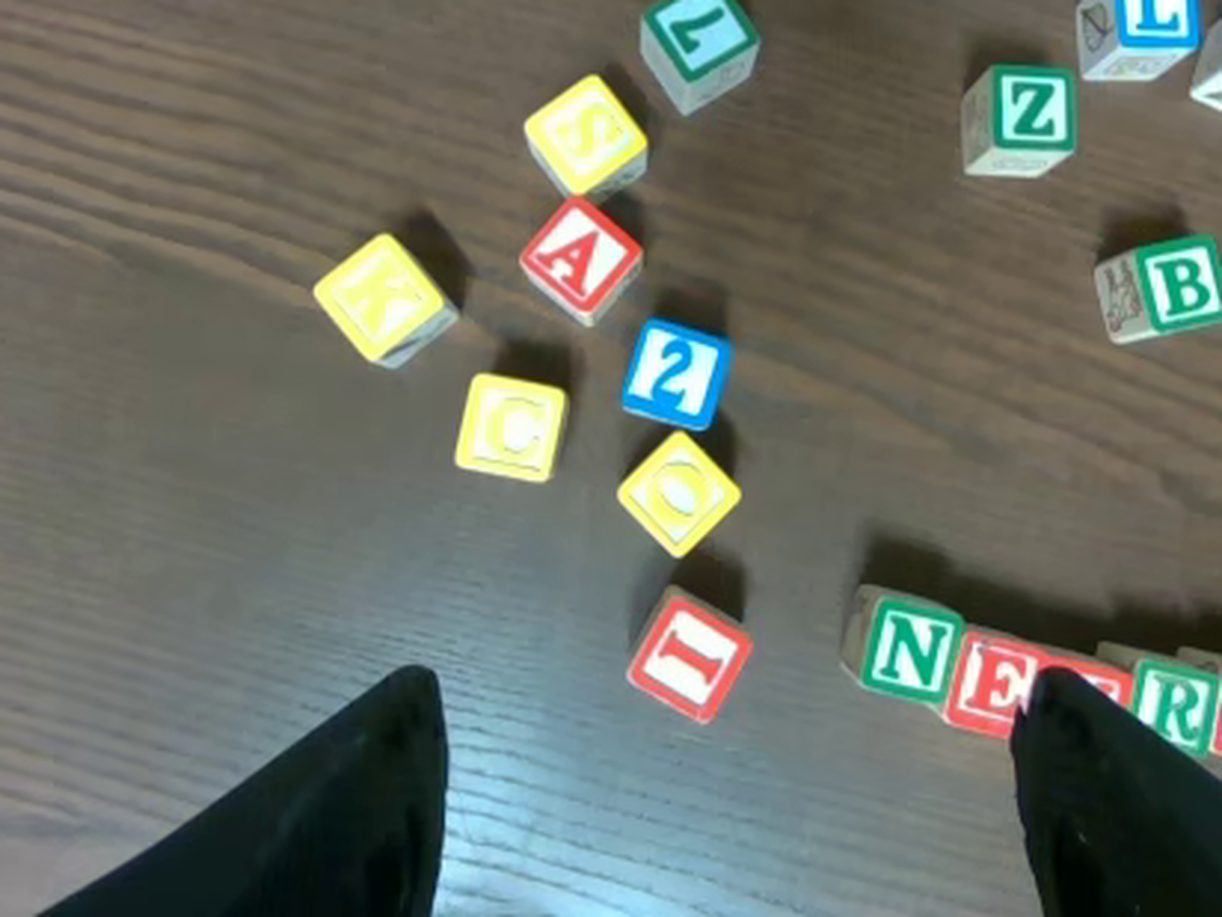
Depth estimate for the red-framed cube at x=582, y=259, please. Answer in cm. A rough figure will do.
31 cm
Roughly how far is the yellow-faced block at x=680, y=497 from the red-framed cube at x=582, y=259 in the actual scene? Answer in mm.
82 mm
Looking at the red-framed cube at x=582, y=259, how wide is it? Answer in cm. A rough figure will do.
3 cm
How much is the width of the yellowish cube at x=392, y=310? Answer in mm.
30 mm
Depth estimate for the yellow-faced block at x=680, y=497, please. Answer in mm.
307 mm
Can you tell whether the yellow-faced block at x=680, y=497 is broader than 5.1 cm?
No
